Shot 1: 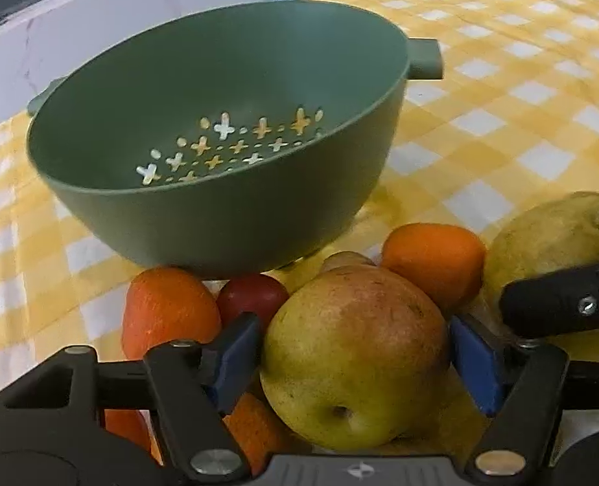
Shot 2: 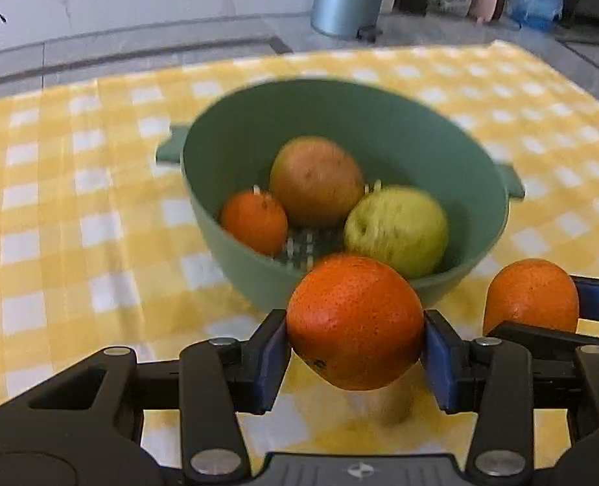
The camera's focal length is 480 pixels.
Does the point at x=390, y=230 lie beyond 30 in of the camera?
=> No.
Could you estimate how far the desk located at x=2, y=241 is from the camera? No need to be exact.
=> About 12 in.
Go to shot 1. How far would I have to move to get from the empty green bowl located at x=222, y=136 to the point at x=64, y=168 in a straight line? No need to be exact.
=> They're about 5 in apart.
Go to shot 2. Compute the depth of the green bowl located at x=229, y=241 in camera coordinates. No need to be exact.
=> Around 9 in.
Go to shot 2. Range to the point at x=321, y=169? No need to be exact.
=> Roughly 12 in.
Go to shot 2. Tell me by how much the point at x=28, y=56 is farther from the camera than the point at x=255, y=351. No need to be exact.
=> It's 46 in deeper.
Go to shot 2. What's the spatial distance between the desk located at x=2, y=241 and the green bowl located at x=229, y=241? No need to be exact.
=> 8 in
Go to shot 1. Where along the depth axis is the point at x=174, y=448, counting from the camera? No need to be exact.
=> Roughly 3 in.
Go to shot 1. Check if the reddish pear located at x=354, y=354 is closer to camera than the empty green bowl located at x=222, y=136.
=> Yes.
